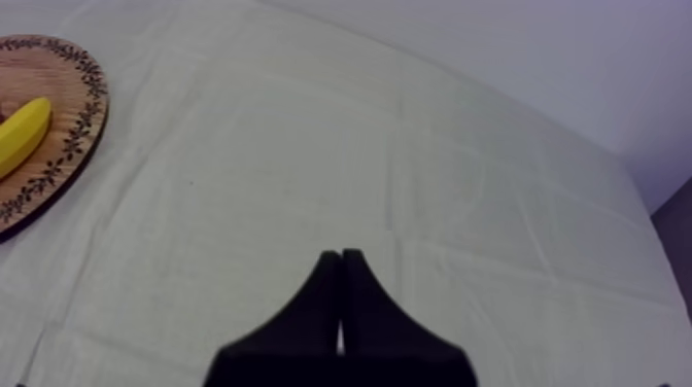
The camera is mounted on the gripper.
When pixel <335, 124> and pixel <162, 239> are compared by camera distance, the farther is pixel <335, 124>.
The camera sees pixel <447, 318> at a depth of 30.5 centimetres.
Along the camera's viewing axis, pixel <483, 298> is 32.9 centimetres out.
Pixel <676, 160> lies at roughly 66.4 centimetres from the camera.
